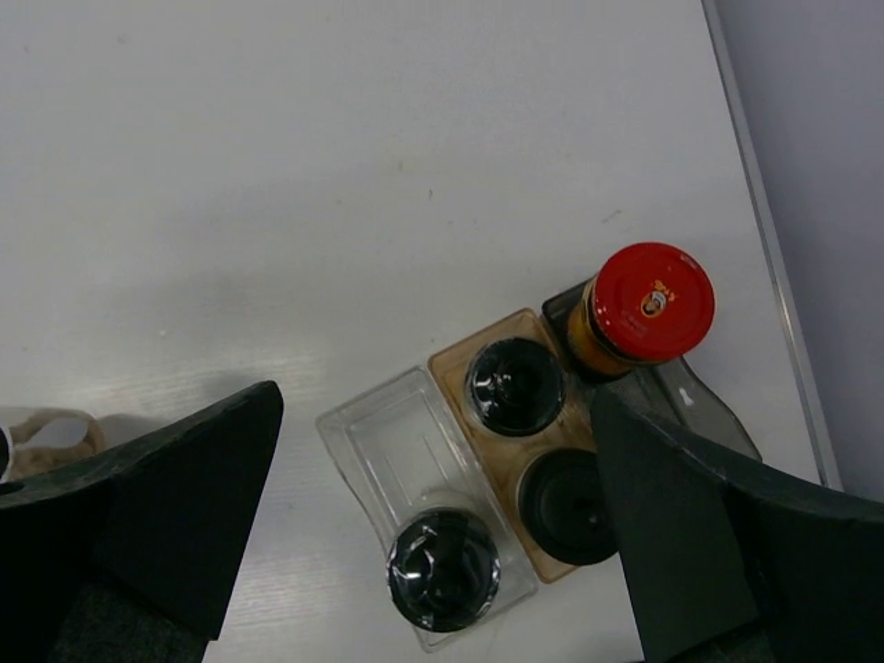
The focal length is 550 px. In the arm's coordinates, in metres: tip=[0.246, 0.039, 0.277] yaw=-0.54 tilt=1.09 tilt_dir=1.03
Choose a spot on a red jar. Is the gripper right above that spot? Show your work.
Red jar: at (648, 308)
Spot straight below the gripper: (454, 428)
Gap right in the image ≈ 0.106 m
Gap up in the image ≈ 0.058 m
Image right, in the arm's axes = (cos(yaw), sin(yaw)) = (cos(-0.54), sin(-0.54)) = (0.858, -0.514)
Image up, in the arm's axes = (-sin(yaw), cos(yaw)) = (0.514, 0.858)
Move = gap right · image right + gap up · image up = 0.106 · (0.858, -0.514) + 0.058 · (0.514, 0.858) = (0.121, -0.005) m
Goal = tip + move = (0.246, 0.039) + (0.121, -0.005) = (0.367, 0.034) m
Length of the move = √(0.121² + (-0.005)²) = 0.121 m
Lined up (within 0.02 m)? 0.121 ≥ 0.02, so no
